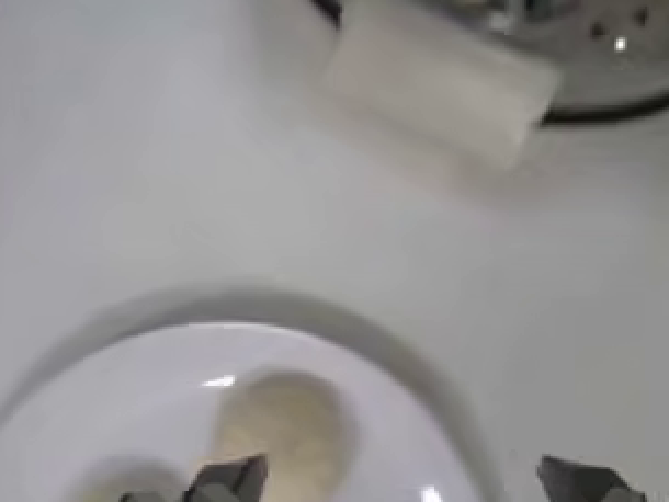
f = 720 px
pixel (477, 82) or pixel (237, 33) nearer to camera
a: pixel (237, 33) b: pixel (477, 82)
b
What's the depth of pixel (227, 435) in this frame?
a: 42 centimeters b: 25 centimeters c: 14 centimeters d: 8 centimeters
a
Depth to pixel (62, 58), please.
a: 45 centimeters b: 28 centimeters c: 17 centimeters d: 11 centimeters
a
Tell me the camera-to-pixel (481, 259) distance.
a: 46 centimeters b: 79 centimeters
a
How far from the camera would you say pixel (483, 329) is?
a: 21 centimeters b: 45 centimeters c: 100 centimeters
b
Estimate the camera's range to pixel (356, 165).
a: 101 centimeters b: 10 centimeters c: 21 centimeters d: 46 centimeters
d
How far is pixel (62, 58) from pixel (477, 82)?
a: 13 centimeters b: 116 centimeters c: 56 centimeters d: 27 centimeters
d
